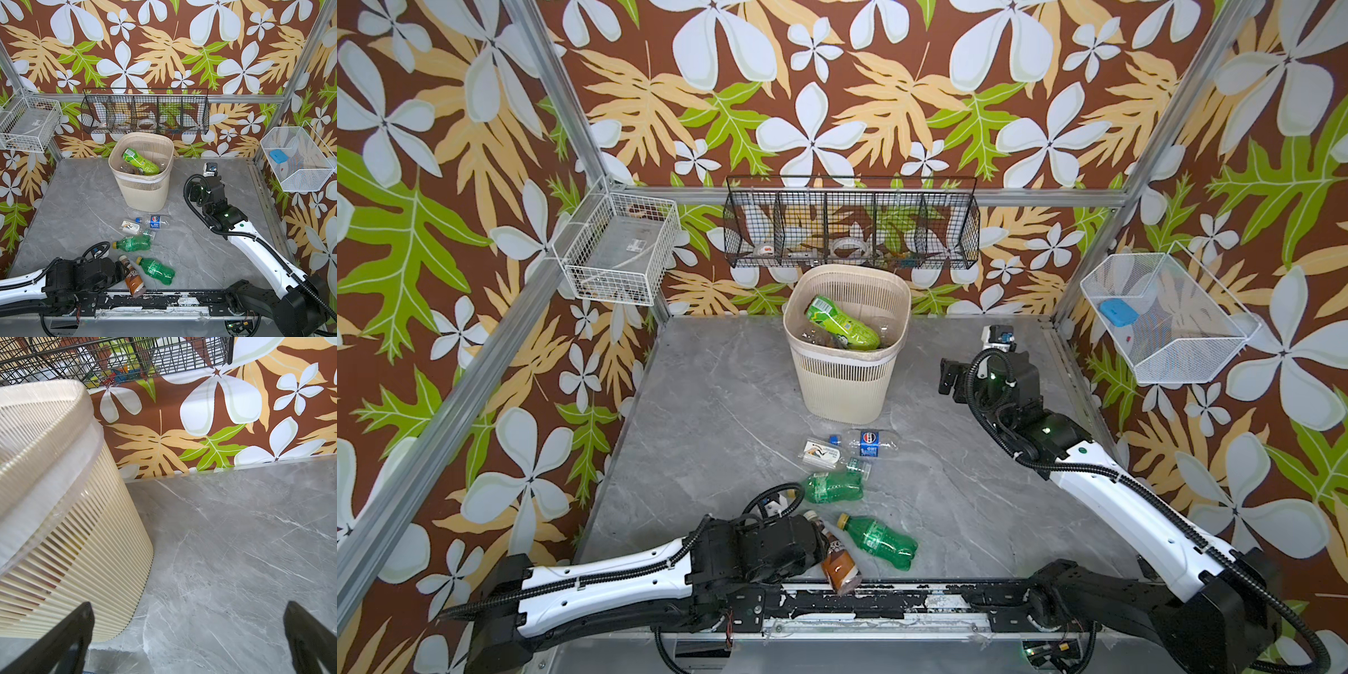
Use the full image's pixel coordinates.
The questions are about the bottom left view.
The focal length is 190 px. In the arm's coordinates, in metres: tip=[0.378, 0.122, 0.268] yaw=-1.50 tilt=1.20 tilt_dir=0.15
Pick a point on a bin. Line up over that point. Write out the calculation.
Bin: pixel (48, 556)
Where the gripper would land: (218, 659)
Gap right in the image ≈ -0.126 m
Gap up in the image ≈ 0.054 m
Image right, in the arm's axes = (cos(yaw), sin(yaw)) = (cos(-1.50), sin(-1.50)) = (0.071, -0.997)
Image up, in the arm's axes = (-sin(yaw), cos(yaw)) = (0.997, 0.071)
Move = gap right · image right + gap up · image up = -0.126 · (0.071, -0.997) + 0.054 · (0.997, 0.071) = (0.045, 0.129) m
Target = tip + move = (0.378, 0.122) + (0.045, 0.129) = (0.423, 0.251) m
Distance to move = √(0.045² + 0.129²) = 0.137 m
Already lined up (within 0.02 m)? 0.137 ≥ 0.02, so no
